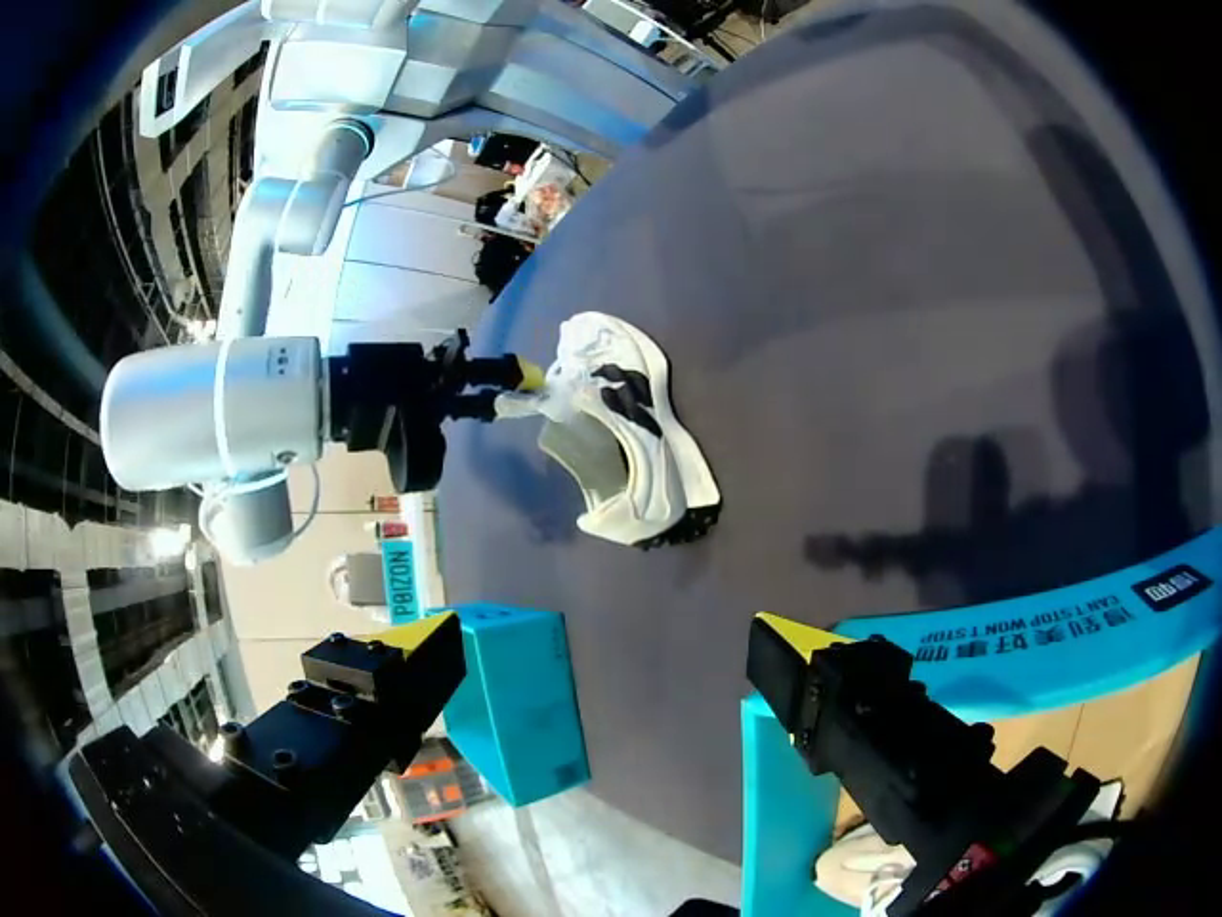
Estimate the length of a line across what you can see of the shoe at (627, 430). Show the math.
True span ~ 12.3 cm
Edges: (554, 460), (672, 412)
Span in pixels = sqrt((672 - 554)**2 + (460 - 412)**2) = 127 px
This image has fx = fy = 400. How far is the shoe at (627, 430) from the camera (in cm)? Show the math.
Depth = focal length * true span / span in pixels = 400 * 12.3 / 127 = 38.7 cm
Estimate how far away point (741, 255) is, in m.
0.34
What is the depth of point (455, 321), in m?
2.46
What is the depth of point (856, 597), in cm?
25.3
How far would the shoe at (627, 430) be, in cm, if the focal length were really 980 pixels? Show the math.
Depth = focal length * true span / span in pixels = 980 * 12.3 / 127 = 94.9 cm
